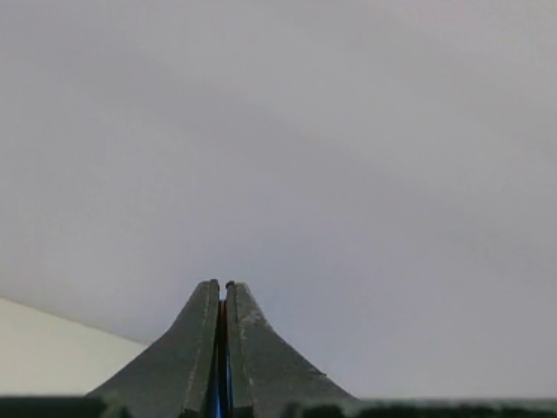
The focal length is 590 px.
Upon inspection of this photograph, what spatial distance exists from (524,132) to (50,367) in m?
0.652

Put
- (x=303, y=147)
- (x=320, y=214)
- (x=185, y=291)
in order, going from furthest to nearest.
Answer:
(x=185, y=291) → (x=320, y=214) → (x=303, y=147)

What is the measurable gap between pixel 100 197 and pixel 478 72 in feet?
1.498

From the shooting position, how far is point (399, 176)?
28.58 inches

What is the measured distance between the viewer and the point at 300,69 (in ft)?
2.089

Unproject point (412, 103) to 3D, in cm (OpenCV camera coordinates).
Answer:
(14.8, -11.7, 67.1)

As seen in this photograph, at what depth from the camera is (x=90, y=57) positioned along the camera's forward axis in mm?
607

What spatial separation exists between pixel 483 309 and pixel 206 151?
0.471 m

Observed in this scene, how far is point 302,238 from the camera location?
0.766 metres

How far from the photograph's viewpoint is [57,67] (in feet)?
2.000

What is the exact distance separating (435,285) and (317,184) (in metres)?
0.245

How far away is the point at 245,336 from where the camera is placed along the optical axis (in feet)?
0.338

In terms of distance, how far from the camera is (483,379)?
958mm

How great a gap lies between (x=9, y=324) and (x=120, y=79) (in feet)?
1.221

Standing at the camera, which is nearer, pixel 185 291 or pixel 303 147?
pixel 303 147

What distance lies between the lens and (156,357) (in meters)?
0.093

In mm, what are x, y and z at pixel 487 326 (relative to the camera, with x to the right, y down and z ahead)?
(308, 174, 888)

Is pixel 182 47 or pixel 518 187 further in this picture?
pixel 518 187

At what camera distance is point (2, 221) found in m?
0.711

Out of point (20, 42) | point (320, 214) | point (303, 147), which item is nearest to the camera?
point (20, 42)

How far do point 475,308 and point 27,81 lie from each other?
0.668 m

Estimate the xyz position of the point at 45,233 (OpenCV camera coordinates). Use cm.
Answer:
(-29.8, 3.1, 72.7)

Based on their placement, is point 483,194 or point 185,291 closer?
point 483,194
